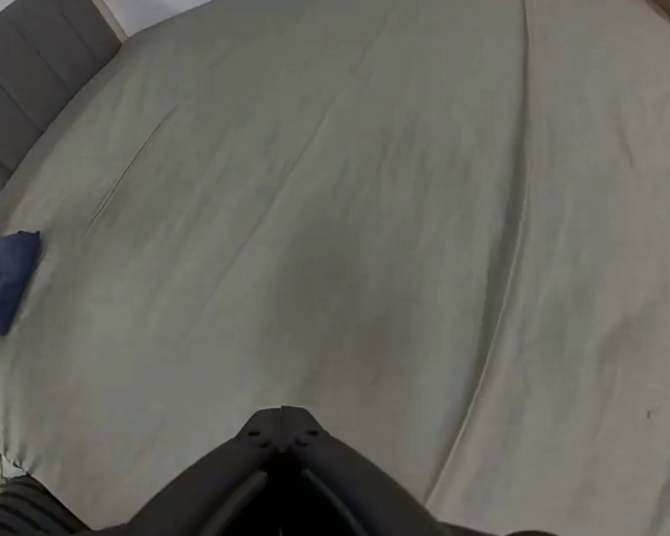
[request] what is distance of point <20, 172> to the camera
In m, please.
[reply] 0.621m
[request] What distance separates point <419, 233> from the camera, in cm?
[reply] 28.8cm
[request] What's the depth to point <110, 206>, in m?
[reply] 0.415m
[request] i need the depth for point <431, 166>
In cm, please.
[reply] 31.9cm
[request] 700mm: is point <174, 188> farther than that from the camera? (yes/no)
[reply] no
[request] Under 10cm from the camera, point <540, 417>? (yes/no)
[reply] no
